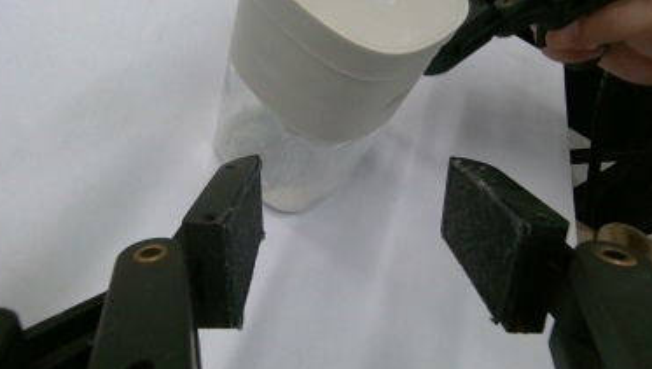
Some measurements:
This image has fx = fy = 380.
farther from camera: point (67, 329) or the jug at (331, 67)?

The jug at (331, 67)

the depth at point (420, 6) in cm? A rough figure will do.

~15 centimetres

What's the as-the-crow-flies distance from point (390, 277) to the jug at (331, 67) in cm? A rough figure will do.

~13 centimetres

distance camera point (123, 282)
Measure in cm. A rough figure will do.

~6 centimetres

